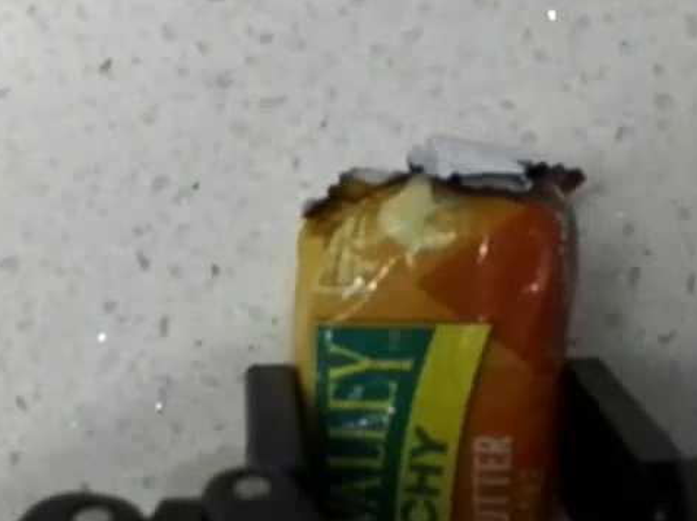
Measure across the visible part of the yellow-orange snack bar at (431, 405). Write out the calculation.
True span ≈ 3.7 cm
Edges: (302, 397), (558, 413)
Span in pixels = √((558 - 302)² + (413 - 397)²) = 256 px
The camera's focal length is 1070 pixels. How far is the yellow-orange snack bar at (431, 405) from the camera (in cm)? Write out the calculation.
Depth = focal length · true span / span in pixels = 1070 · 3.7 / 256 = 15.5 cm
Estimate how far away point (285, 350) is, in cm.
17.9
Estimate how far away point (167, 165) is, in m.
0.176
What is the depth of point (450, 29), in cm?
17.5
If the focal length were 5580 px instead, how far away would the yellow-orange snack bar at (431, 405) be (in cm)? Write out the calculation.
Depth = focal length · true span / span in pixels = 5580 · 3.7 / 256 = 80.6 cm
